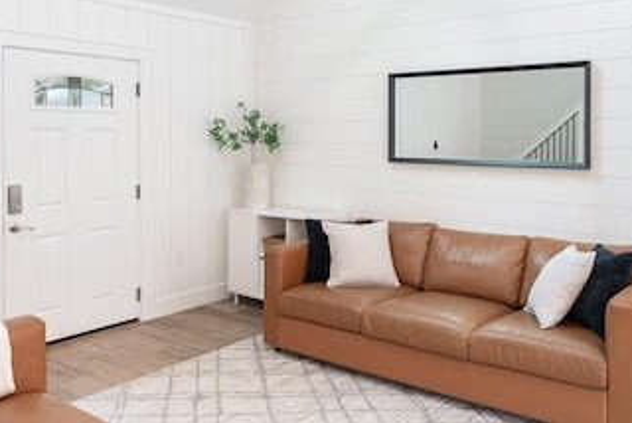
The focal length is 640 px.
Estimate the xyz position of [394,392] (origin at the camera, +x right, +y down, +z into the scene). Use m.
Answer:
(0.44, 0.98, 3.49)

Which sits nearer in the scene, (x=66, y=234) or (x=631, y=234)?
(x=631, y=234)

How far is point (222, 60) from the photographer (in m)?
5.50

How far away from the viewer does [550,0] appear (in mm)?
3767

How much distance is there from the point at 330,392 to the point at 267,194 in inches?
90.8

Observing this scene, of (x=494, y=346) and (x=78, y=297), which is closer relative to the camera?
(x=494, y=346)

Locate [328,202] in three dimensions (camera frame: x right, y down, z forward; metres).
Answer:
(0.13, -0.08, 5.21)

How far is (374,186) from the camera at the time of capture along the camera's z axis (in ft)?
16.0

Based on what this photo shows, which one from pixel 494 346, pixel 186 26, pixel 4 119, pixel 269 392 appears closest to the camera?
pixel 494 346

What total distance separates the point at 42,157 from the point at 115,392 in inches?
67.8

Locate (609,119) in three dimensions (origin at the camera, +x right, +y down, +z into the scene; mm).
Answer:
(1748, -547, 3551)

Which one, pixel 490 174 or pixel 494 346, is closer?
pixel 494 346

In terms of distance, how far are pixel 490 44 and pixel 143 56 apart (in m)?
2.57

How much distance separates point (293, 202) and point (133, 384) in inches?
82.3

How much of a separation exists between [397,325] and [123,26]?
3.03m

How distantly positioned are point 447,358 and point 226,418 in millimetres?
1135

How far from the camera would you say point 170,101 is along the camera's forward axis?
5.18 m

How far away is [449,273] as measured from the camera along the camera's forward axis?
383 cm

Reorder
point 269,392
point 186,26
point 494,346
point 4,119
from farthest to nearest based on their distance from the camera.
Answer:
point 186,26, point 4,119, point 269,392, point 494,346

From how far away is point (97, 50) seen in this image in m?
4.73

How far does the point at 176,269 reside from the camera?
17.6ft

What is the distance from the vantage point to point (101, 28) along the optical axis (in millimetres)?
4751

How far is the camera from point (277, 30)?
216 inches
